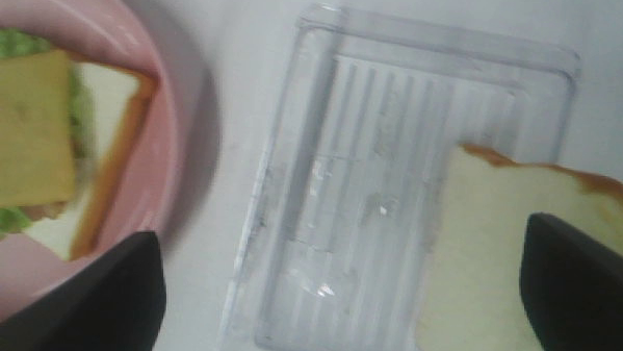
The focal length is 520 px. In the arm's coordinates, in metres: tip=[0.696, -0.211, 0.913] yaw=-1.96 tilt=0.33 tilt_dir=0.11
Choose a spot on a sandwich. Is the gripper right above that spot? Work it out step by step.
Sandwich: pixel (73, 111)
Going straight down, the gripper lands at: (375, 159)
Error right in the picture ≈ -0.159 m
Error up in the picture ≈ 0.026 m
Picture right, in the arm's axes = (cos(yaw), sin(yaw)) = (cos(-1.96), sin(-1.96)) = (-0.379, -0.925)
Picture up, in the arm's axes = (-sin(yaw), cos(yaw)) = (0.925, -0.379)
Move = error right × picture right + error up × picture up = -0.159 × (-0.379, -0.925) + 0.026 × (0.925, -0.379) = (0.084, 0.137) m
Target = tip + move = (0.696, -0.211) + (0.084, 0.137) = (0.780, -0.074) m
Distance to move = √(0.084² + 0.137²) = 0.161 m
Lined up (within 0.02 m)? 0.161 ≥ 0.02, so no
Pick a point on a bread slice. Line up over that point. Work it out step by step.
Bread slice: pixel (121, 92)
Going straight down, the gripper lands at: (375, 159)
Error right in the picture ≈ -0.134 m
Error up in the picture ≈ 0.037 m
Picture right, in the arm's axes = (cos(yaw), sin(yaw)) = (cos(-1.96), sin(-1.96)) = (-0.379, -0.925)
Picture up, in the arm's axes = (-sin(yaw), cos(yaw)) = (0.925, -0.379)
Move = error right × picture right + error up × picture up = -0.134 × (-0.379, -0.925) + 0.037 × (0.925, -0.379) = (0.085, 0.110) m
Target = tip + move = (0.696, -0.211) + (0.085, 0.110) = (0.781, -0.101) m
Distance to move = √(0.085² + 0.110²) = 0.139 m
Already lined up (within 0.02 m)? 0.139 ≥ 0.02, so no
